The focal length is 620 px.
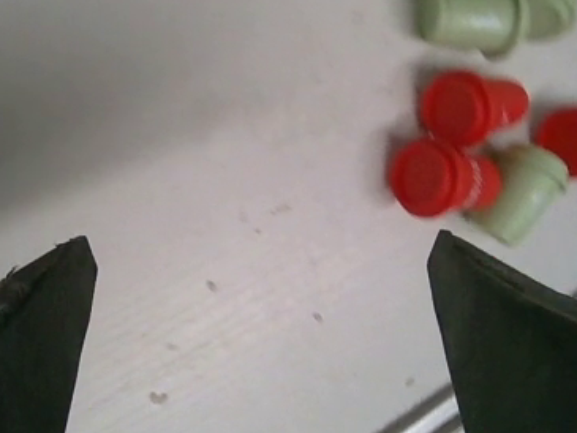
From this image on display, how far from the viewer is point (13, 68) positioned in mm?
220

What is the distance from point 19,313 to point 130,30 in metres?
0.167

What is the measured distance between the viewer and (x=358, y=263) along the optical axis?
0.295 m

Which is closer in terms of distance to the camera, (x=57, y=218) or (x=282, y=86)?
(x=57, y=218)

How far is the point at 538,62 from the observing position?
33.4 centimetres

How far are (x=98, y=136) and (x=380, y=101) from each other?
0.132 m

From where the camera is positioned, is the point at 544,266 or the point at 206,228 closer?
the point at 206,228

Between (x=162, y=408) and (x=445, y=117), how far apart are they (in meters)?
0.179

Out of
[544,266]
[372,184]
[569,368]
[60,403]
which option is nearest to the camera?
[569,368]

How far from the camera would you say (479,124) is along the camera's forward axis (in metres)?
0.279

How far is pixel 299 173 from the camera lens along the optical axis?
0.911 ft

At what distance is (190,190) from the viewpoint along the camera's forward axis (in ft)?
0.839

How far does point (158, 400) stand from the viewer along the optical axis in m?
0.258

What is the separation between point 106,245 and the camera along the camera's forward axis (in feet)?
0.796

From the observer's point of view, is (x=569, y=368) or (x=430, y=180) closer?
(x=569, y=368)

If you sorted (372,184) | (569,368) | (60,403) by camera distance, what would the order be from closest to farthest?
(569,368)
(60,403)
(372,184)

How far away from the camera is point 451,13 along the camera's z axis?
27.7cm

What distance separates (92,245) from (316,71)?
0.407ft

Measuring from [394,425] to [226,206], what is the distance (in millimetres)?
136

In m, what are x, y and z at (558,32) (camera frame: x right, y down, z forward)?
(0.130, -0.089, 0.305)

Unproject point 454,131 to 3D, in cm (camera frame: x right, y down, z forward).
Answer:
(7.5, -3.9, 28.9)

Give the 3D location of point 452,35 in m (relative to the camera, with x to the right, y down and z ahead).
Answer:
(0.074, -0.082, 0.281)

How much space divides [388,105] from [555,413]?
21.5 cm
